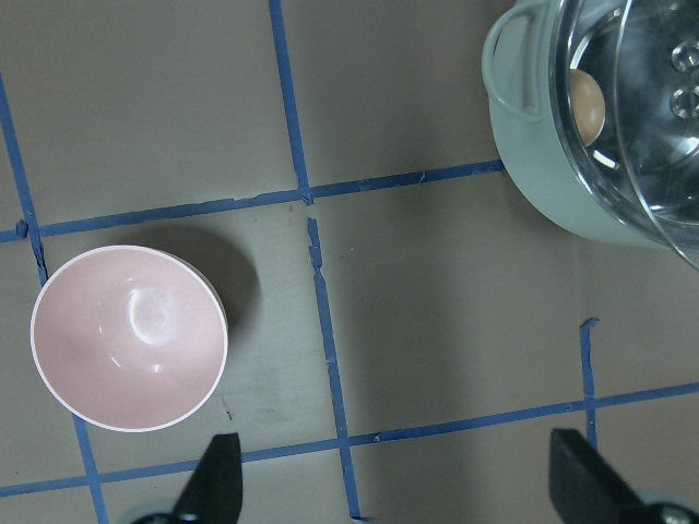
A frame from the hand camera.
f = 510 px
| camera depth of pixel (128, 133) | 16.8 inches |
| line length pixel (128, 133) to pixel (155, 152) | 1.1 inches |
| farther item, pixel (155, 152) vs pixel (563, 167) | pixel (155, 152) |
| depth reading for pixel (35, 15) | 16.1 inches |
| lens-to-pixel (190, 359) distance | 17.6 inches |
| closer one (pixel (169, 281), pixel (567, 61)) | pixel (567, 61) |
